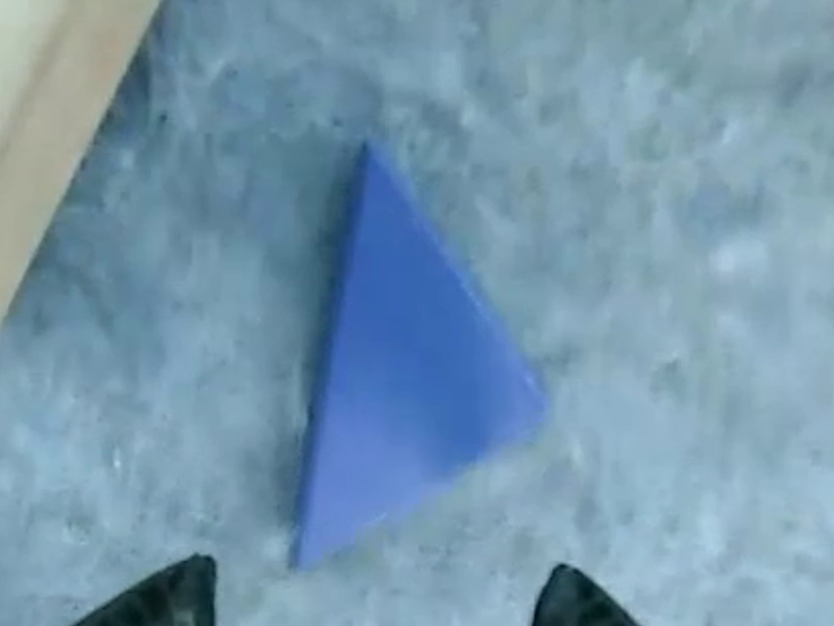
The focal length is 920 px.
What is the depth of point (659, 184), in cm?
13.8
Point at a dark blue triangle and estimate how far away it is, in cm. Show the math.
Pixel: (410, 363)
Edges: (321, 353), (546, 396)
Apparent size = sqrt((546 - 321)**2 + (396 - 353)**2) = 229 px
True size ~ 3.6 cm
Depth = focal length * true size / apparent size = 920 * 3.6 / 229 = 14.5 cm
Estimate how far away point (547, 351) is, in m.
0.145
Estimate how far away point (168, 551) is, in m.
0.154
